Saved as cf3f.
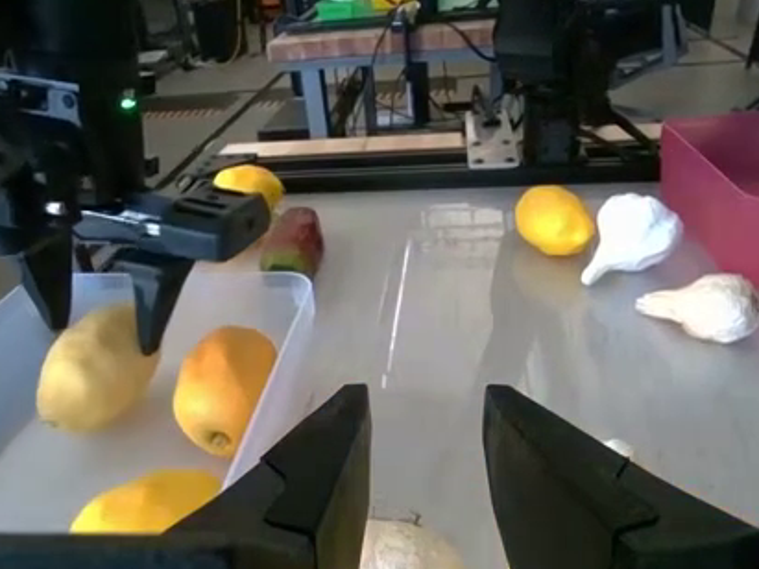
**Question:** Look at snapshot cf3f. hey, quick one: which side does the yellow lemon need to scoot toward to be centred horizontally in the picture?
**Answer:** left

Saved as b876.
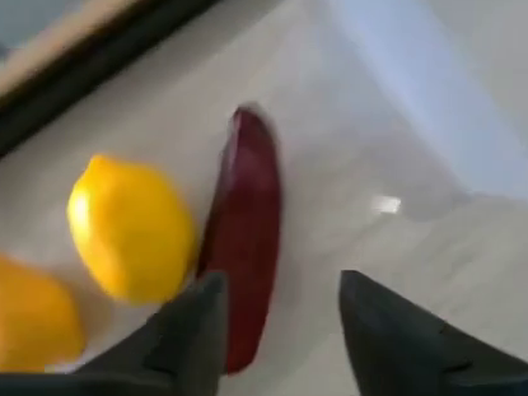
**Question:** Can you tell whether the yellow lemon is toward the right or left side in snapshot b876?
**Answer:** left

